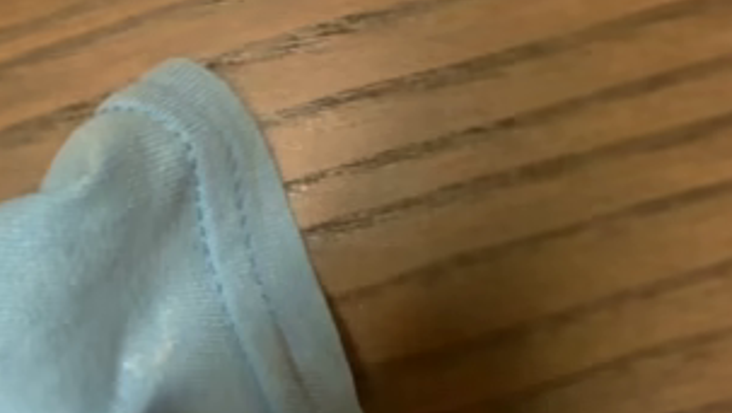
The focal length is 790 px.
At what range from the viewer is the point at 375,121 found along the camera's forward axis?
0.128m

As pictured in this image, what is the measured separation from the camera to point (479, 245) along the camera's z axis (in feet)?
0.416

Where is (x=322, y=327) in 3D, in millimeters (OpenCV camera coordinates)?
(-7, 18, 121)

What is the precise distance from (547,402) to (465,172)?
0.122 feet

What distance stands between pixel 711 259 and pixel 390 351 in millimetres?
52

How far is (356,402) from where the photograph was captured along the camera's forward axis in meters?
0.121

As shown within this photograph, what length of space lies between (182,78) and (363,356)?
2.06 inches

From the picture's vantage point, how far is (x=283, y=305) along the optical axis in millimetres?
120

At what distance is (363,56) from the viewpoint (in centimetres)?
12.9

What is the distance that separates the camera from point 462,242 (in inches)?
4.98

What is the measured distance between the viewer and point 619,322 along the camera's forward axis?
0.127m

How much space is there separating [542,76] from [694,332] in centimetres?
4.6

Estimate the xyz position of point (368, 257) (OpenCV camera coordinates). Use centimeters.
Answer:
(0.0, 0.8, 12.5)

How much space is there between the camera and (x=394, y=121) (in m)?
0.128

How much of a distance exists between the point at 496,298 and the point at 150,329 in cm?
5.4

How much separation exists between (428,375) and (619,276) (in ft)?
0.110

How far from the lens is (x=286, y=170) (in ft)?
0.413

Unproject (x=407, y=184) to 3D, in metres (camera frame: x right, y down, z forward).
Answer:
(0.006, -0.004, 0.127)
